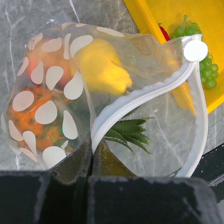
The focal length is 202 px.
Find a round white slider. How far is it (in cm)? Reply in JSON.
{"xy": [195, 50], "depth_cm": 15.1}
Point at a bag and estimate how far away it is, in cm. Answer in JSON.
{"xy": [168, 135], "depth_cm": 40.9}
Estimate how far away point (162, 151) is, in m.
0.406
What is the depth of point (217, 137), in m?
0.447
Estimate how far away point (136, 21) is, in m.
0.374
